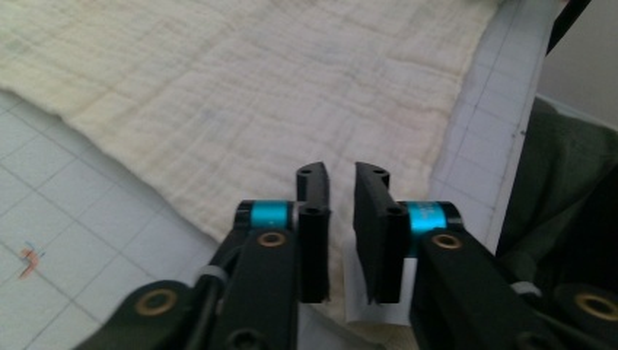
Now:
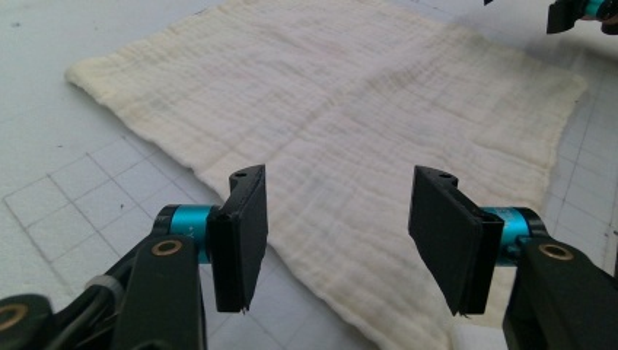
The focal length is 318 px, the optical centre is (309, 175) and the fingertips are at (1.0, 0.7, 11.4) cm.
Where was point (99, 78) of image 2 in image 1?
out of view
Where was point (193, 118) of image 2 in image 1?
[63, 60]
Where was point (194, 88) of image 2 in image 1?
[65, 25]
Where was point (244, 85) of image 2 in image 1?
[128, 17]
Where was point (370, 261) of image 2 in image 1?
[262, 189]
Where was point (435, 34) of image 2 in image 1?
out of view
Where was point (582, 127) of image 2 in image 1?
[502, 32]
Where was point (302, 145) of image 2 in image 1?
[194, 76]
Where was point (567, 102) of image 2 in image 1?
[489, 6]
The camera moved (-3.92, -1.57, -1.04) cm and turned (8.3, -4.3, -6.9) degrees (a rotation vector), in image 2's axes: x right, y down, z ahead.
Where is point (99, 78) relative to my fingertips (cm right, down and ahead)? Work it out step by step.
Match in image 1: out of view, so can't triangulate
Estimated depth ≈ 21.2 cm
Right of the camera = (x - centre x) × depth / focal length = (99 - 309) × 21.2 / 318 = -14.0 cm
Down from the camera = (y - centre y) × depth / focal length = (78 - 175) × 21.2 / 318 = -6.5 cm
From the fingertips = (right, down, depth) - fingertips = (-14.0, -6.5, 21.2) - (1.0, 0.7, 11.4) = (-15.0, -7.2, 9.8) cm
Would closing now pinch that exact spot? no
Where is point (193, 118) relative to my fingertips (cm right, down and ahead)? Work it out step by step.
Match in image 1: (63, 60)
Lens distortion: small
With the camera's turn undone = (63, 60) rotated by (-8.3, 4.3, 6.9) degrees = (120, 90)
Shift in x = 120 - 193 = -73 px
Pixels from centre = 120 - 309 = -189 px
Depth = (focal length × move right - pixels from centre × move ahead) / shift = (318 × (-3.92) - (-189) × (-1.04)) / (-73) = (-1246.56 - 196.56) / (-73) = -1443.12 / (-73) = 19.8 cm
Right of the camera = (x - centre x) × depth / focal length = (193 - 309) × 19.8 / 318 = -7.2 cm
Down from the camera = (y - centre y) × depth / focal length = (118 - 175) × 19.8 / 318 = -3.5 cm
From the fingertips = (right, down, depth) - fingertips = (-7.2, -3.5, 19.8) - (1.0, 0.7, 11.4) = (-8.2, -4.2, 8.4) cm
Would closing now pinch that exact spot? no
